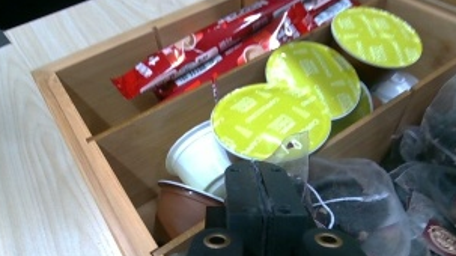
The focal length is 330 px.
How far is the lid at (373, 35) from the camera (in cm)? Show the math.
Physical span ≈ 5.1 cm
Edge pixels: (336, 17), (418, 58)
Span in the image = sqrt((418 - 336)^2 + (58 - 17)^2) = 92 px
Depth = focal length * physical span / span in the image = 330 * 5.1 / 92 = 18.3 cm
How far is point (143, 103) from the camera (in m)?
0.211
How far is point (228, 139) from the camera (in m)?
0.138
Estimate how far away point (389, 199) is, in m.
0.136
